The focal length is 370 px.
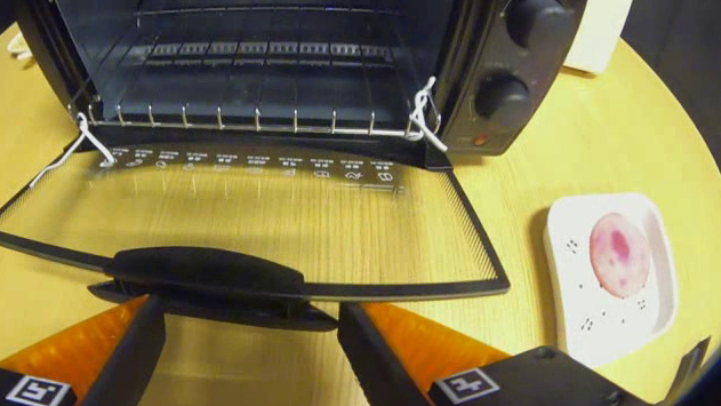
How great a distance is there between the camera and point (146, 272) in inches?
5.77

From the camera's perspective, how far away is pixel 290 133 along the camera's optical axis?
23.0cm

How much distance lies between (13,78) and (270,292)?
0.430 m

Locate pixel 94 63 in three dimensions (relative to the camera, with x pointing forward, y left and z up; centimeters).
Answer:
(19.1, 17.9, 10.8)

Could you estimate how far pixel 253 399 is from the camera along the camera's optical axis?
17.8 cm

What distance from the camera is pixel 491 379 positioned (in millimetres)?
85

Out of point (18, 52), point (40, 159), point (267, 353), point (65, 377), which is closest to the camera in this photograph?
point (65, 377)

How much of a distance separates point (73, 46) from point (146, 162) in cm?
11.3

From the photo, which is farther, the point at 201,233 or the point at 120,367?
the point at 201,233

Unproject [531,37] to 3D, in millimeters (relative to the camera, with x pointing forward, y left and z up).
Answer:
(179, -106, 99)

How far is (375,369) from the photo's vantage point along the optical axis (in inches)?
4.44

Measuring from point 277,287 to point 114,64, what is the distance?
226 mm

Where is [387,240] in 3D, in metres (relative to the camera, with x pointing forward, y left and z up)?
(0.249, -0.019, -0.029)

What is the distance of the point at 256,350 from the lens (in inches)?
7.73

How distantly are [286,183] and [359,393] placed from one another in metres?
0.168

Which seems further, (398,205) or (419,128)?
(398,205)

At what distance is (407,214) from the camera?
0.266 m

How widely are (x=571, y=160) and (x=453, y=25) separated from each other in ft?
0.712

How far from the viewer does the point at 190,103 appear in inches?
8.81

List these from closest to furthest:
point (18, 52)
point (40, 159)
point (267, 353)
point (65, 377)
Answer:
point (65, 377) → point (267, 353) → point (40, 159) → point (18, 52)

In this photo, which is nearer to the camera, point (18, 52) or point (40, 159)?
point (40, 159)

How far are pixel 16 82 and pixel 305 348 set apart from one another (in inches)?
17.22

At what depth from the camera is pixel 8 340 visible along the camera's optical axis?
0.486 feet
